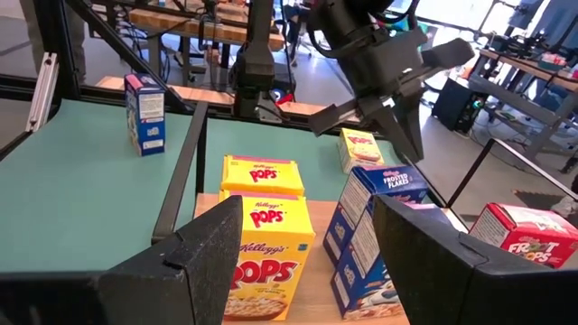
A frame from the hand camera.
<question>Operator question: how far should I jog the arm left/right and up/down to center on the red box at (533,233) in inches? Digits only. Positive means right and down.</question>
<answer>(8, 4)</answer>
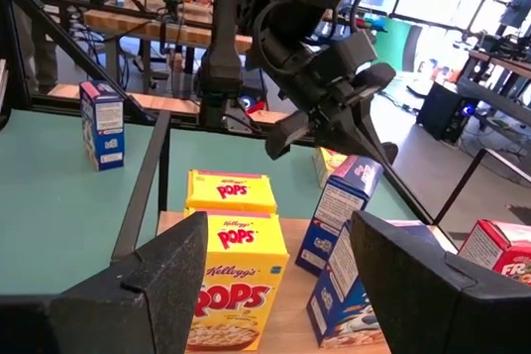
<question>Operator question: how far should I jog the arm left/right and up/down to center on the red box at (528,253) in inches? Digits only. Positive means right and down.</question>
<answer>(9, 4)</answer>
